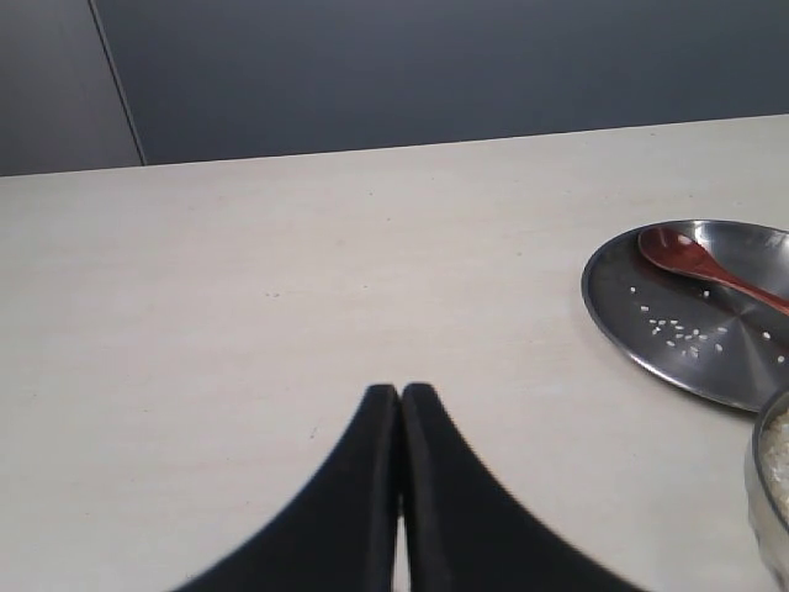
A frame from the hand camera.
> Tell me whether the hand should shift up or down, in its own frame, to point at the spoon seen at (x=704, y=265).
down
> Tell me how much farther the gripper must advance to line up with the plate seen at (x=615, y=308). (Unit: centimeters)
28.5 centimeters
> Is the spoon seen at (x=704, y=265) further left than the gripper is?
no
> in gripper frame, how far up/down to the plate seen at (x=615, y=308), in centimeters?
down: 10.3 centimeters
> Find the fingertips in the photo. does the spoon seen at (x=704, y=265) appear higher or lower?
higher
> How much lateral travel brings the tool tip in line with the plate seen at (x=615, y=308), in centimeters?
right: 15.3 centimeters
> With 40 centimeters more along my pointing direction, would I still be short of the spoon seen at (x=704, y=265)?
no
